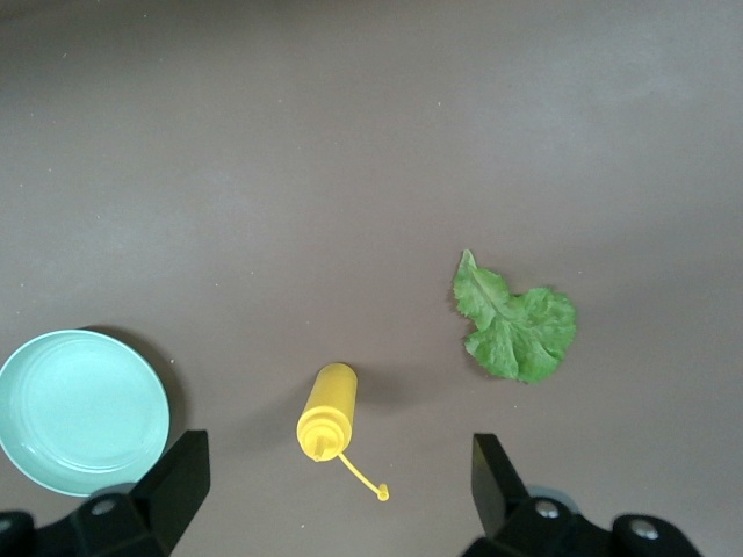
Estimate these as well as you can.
To separate the green lettuce leaf from the gripper, is it good advice to move the green lettuce leaf toward the camera image's left?
=> no
Would pushing the green lettuce leaf to the right, as seen from the camera, move it toward the yellow squeeze bottle at pixel column 329, row 413?
=> no
